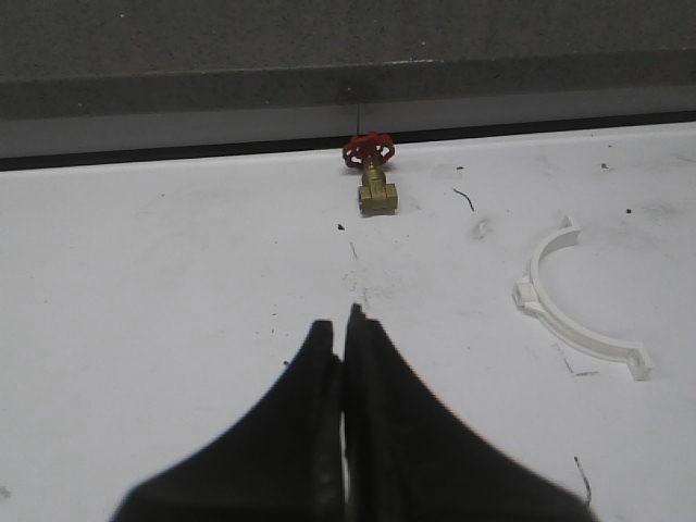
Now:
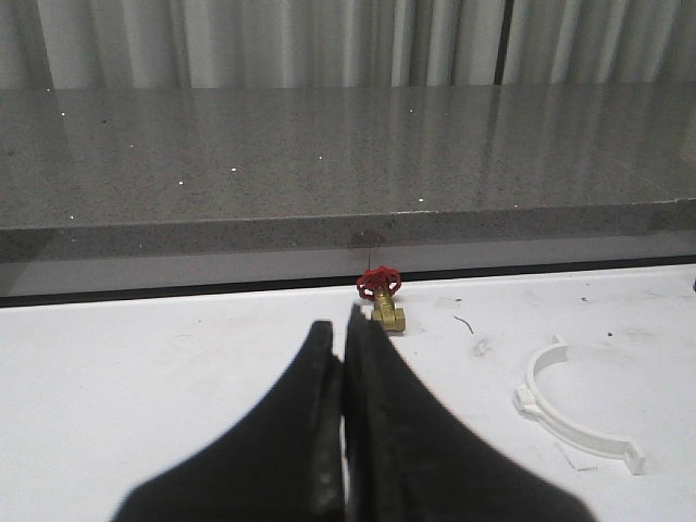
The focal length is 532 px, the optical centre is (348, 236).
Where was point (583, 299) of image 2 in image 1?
[603, 166]
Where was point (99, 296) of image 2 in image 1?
[44, 161]
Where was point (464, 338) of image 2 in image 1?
[464, 217]
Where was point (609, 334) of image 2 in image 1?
[628, 211]
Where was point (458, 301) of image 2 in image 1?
[459, 170]
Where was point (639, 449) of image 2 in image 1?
[647, 357]
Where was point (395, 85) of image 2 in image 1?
out of view
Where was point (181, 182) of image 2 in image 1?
[122, 14]
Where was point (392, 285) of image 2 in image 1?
[383, 151]
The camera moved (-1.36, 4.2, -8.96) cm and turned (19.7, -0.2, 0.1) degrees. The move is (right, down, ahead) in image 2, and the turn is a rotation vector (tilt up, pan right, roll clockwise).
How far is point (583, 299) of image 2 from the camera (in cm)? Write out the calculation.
Same point in image 1: (603, 166)
Lens distortion: small
With the camera's turn undone = (603, 166) rotated by (-19.7, 0.2, -0.1) degrees = (609, 351)
Disparity in y = 351 - 299 = 52 px
Pixels from centre = 351 - 236 = 115 px
Depth = (focal length * move down - pixels from centre * move ahead) / disparity = (532 * 4.2 - 115 * (-8.96)) / 52 = (2234.4 - (-1030.4)) / 52 = 3264.8 / 52 = 62.8 cm
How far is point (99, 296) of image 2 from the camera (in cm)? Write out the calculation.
Same point in image 1: (44, 161)
Lens distortion: small
With the camera's turn undone = (44, 161) rotated by (-19.7, 0.2, -0.1) degrees = (43, 346)
Disparity in x = 43 - 99 = -56 px
Pixels from centre = 43 - 348 = -305 px
Depth = (focal length * move right - pixels from centre * move ahead) / disparity = (532 * (-1.36) - (-305) * (-8.96)) / (-56) = (-723.52 - 2732.8) / (-56) = -3456.32 / (-56) = 61.7 cm
